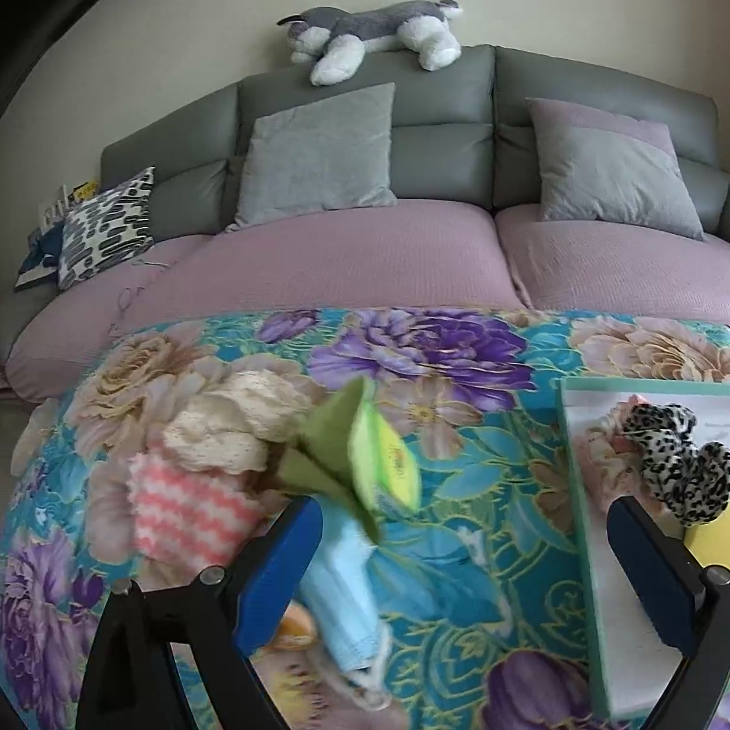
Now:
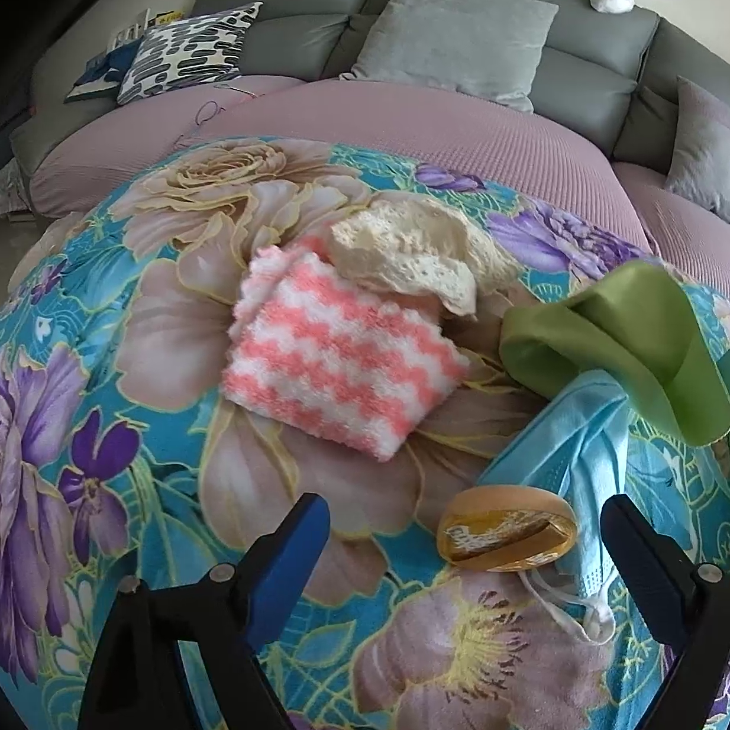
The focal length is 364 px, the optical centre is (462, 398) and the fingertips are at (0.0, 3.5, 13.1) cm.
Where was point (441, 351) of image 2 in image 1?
[232, 503]
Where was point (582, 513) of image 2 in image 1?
[326, 606]
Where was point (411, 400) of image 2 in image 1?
[214, 541]
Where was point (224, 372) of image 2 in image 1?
[133, 537]
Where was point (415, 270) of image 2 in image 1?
[194, 455]
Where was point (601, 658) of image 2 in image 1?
[395, 723]
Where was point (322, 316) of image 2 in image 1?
[169, 494]
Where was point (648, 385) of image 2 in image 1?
[346, 499]
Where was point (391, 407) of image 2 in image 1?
[203, 547]
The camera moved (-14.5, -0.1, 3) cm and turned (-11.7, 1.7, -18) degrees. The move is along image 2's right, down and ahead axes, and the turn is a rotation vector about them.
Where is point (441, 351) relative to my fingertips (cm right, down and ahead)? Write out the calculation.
In image 1: (232, 503)
Lens distortion: too large to triangulate
Depth by eye ≈ 15.5 cm
Right of the camera = (x − centre x) × depth ÷ focal length = (441 − 462) × 15.5 ÷ 364 = -0.9 cm
Down from the camera = (y − centre y) × depth ÷ focal length = (351 − 398) × 15.5 ÷ 364 = -2.0 cm
From the fingertips = (right, down, depth) − fingertips = (-0.9, -2.0, 15.5) − (0.0, 3.5, 13.1) = (-0.9, -5.5, 2.4) cm
Would the fingertips close on that exact spot? no
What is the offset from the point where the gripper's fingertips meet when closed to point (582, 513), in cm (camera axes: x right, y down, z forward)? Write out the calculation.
In image 1: (326, 606)
Lens distortion: too large to triangulate
Depth by eye ≈ 12.8 cm
Right of the camera ≈ 4.6 cm
Down from the camera ≈ 4.3 cm
From the fingertips = (right, down, depth) − fingertips = (4.6, 4.3, 12.8) − (0.0, 3.5, 13.1) = (4.6, 0.8, -0.3) cm
Would the fingertips close on that exact spot? maybe
